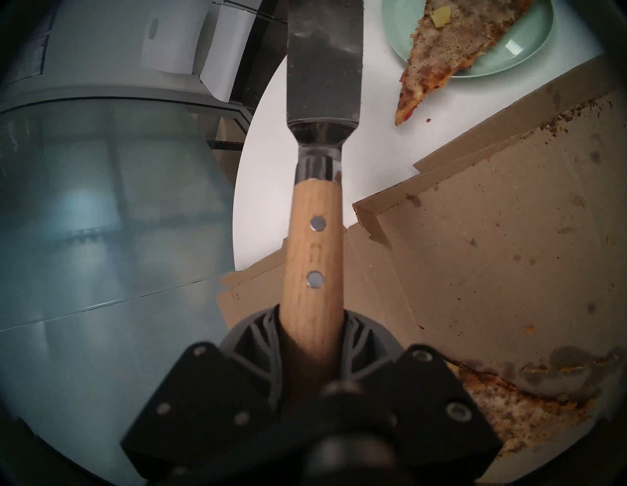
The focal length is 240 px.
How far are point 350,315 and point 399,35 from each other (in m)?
0.279

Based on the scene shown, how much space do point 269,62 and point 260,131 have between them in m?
1.470

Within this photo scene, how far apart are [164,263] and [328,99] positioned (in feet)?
2.631

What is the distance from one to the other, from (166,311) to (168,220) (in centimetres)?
36.4

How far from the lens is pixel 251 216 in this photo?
1.662 ft

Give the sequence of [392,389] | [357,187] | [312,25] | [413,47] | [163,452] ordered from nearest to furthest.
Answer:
[163,452]
[392,389]
[312,25]
[413,47]
[357,187]

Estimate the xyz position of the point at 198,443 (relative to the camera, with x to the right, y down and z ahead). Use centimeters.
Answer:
(-2.5, 4.5, 4.5)

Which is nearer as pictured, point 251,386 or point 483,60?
point 251,386

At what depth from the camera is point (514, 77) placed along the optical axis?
0.164 m

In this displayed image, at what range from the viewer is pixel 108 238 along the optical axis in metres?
0.689

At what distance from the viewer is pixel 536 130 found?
16.1 cm

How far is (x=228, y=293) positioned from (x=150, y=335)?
25.8cm

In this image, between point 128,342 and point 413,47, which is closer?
point 413,47

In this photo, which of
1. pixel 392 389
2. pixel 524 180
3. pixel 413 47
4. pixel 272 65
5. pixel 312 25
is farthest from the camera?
pixel 272 65

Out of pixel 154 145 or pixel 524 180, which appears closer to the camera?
pixel 524 180

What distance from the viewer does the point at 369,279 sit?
315 millimetres

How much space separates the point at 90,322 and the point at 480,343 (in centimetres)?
82.8

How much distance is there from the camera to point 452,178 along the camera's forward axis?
0.222 metres

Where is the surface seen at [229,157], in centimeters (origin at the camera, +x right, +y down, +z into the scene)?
(-60.7, -62.0, 170.2)

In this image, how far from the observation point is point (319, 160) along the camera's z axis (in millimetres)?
132

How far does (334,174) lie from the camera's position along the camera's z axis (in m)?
0.131

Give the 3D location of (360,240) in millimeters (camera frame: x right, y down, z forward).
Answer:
(65, -1, 314)

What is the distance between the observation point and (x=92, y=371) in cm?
46.1
